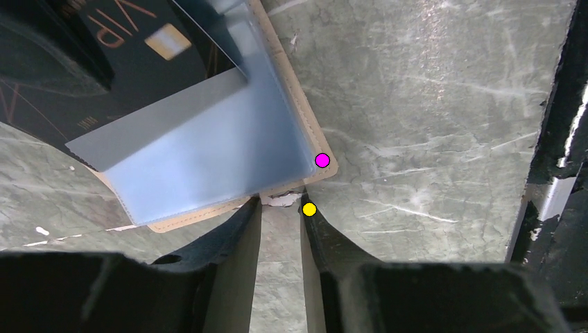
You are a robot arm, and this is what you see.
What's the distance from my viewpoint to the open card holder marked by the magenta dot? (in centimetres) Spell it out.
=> thirteen centimetres
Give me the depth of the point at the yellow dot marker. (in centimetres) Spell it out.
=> twelve centimetres
